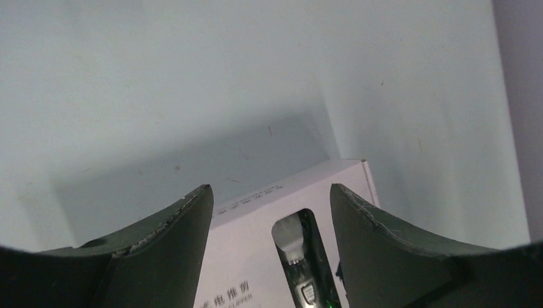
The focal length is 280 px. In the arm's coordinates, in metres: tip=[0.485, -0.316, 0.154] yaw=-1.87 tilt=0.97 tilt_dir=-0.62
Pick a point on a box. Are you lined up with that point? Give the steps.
Box: at (244, 282)
Spot straight below the gripper: (215, 178)
Error right in the picture ≈ 0.011 m
Error up in the picture ≈ -0.083 m
Picture right, in the arm's axes = (cos(yaw), sin(yaw)) = (cos(-1.87), sin(-1.87)) = (-0.295, -0.956)
Picture up, in the arm's axes = (-sin(yaw), cos(yaw)) = (0.956, -0.295)
Move = error right · picture right + error up · picture up = 0.011 · (-0.295, -0.956) + (-0.083) · (0.956, -0.295) = (-0.083, 0.014) m
New position = tip + move = (0.485, -0.316) + (-0.083, 0.014) = (0.402, -0.302) m
Distance to move = √((-0.083)² + 0.014²) = 0.084 m
Lined up (within 0.02 m)? 0.084 ≥ 0.02, so no
